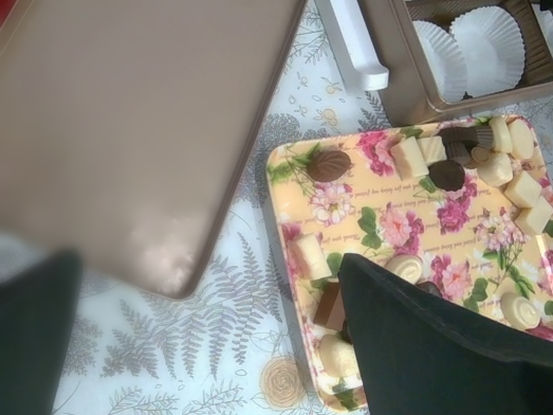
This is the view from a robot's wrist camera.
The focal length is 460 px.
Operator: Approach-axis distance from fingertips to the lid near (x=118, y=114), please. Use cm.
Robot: 19.5 centimetres
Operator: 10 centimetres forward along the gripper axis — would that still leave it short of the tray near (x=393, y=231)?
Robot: yes
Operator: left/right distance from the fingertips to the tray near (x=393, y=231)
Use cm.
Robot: right by 15.4 centimetres
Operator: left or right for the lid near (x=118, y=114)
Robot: left
